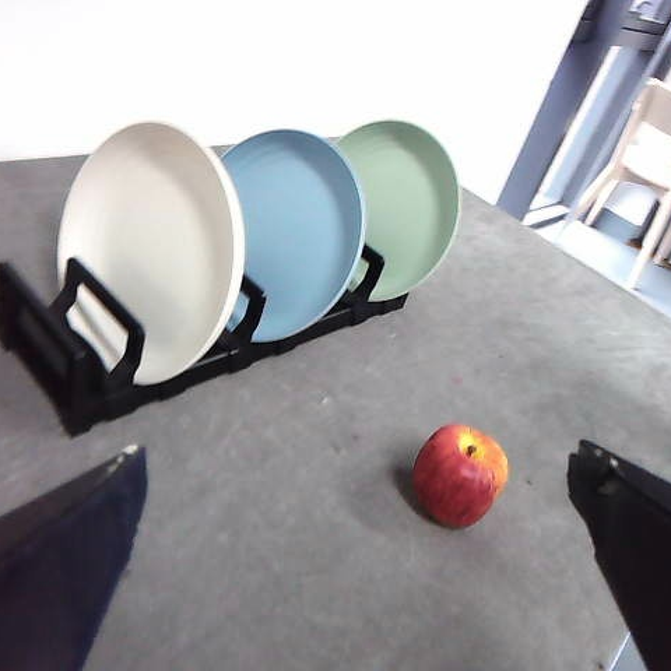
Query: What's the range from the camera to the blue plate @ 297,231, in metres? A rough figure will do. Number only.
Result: 0.59
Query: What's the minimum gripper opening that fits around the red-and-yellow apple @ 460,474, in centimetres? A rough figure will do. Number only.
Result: 7
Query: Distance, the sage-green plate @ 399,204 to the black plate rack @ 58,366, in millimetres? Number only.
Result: 391
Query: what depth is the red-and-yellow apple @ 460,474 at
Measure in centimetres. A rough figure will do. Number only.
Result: 48
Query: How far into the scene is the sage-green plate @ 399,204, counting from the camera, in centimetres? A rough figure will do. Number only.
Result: 70
